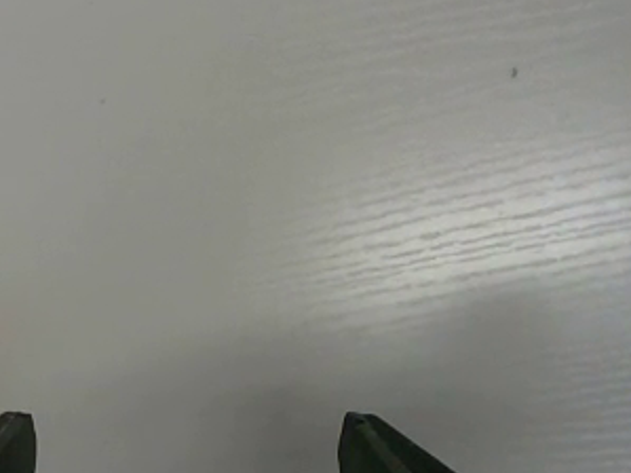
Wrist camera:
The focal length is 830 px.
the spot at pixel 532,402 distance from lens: 25 cm
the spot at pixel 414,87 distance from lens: 26 cm
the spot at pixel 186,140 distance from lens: 28 cm
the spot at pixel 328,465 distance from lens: 26 cm
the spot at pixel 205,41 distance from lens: 28 cm
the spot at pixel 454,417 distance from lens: 25 cm
